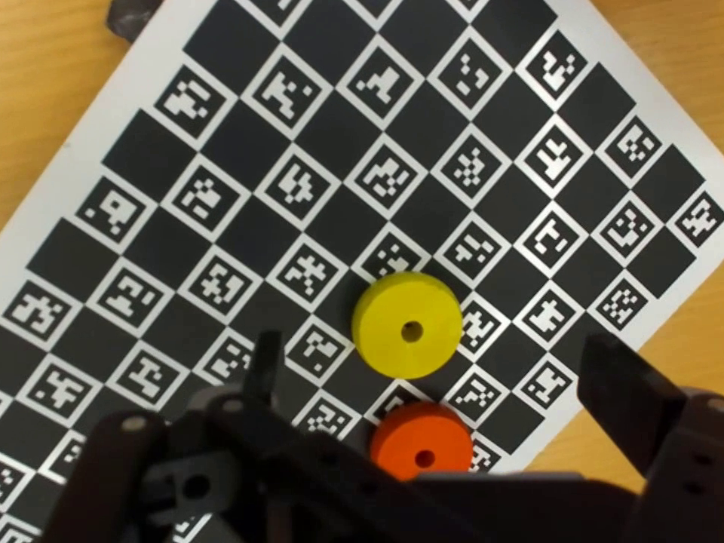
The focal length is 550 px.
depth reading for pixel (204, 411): 0.112 m
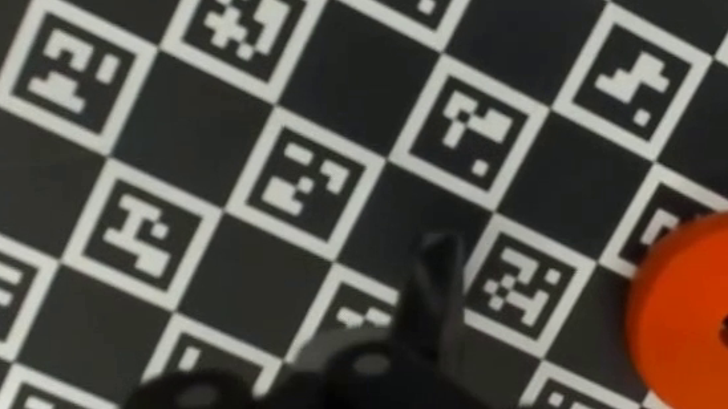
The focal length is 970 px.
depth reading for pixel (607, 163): 0.159 m
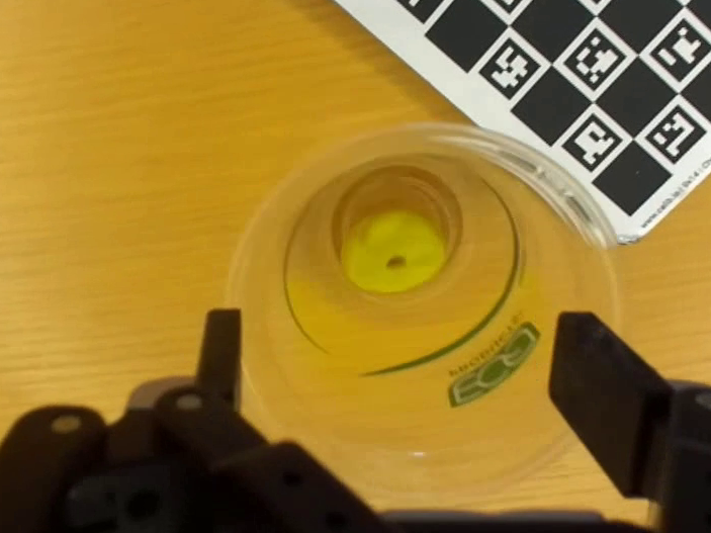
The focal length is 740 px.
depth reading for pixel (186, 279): 0.294 m
